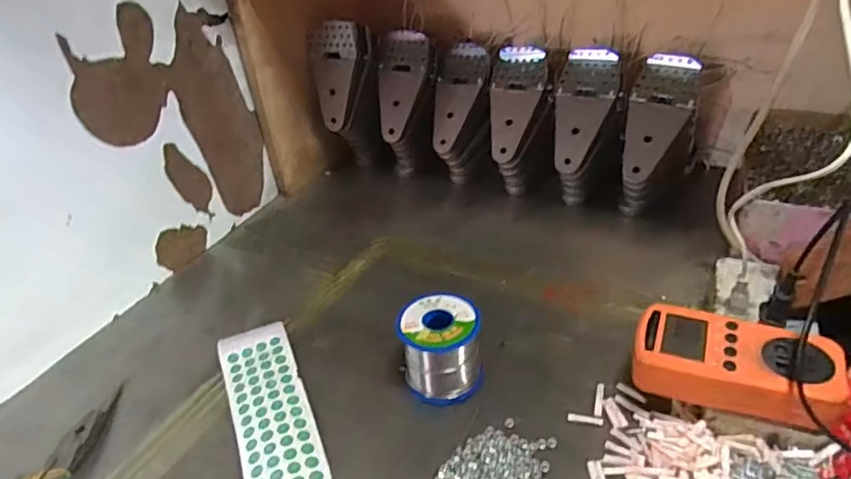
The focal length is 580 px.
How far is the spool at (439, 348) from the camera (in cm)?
47.8
